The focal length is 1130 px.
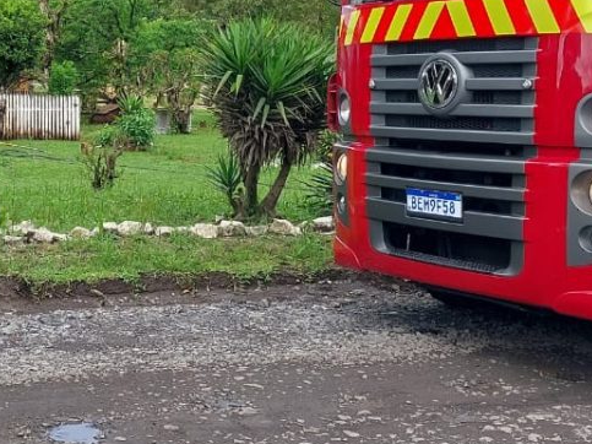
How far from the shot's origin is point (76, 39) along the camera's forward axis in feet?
90.1

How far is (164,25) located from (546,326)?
74.5 ft

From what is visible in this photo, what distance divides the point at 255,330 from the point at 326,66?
3966 mm

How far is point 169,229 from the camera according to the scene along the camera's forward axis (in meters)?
9.44

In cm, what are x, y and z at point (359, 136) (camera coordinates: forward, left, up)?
(678, -38, 51)

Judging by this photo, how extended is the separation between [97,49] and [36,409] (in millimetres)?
23490

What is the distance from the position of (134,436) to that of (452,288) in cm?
224

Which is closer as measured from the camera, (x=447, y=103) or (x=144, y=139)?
(x=447, y=103)

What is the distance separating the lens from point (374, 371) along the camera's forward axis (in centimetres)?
597

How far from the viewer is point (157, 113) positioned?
2687 centimetres

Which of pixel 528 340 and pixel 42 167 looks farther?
pixel 42 167

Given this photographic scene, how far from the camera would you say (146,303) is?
7.32 metres

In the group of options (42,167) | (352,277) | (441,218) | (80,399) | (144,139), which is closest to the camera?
(80,399)

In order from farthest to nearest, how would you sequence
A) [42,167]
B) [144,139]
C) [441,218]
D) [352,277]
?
[144,139] > [42,167] > [352,277] > [441,218]

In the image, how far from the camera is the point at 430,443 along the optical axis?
4.91m

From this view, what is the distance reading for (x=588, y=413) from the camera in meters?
5.52

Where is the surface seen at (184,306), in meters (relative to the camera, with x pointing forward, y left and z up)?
(7.26, 0.72, -0.53)

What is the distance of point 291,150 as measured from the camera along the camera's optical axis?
10.3 m

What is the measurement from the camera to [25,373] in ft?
18.2

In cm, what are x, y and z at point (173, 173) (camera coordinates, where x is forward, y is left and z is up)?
(1693, 185, 72)

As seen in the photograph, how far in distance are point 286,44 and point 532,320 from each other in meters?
3.64

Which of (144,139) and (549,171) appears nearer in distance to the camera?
(549,171)

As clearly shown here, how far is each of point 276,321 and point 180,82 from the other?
20972 millimetres
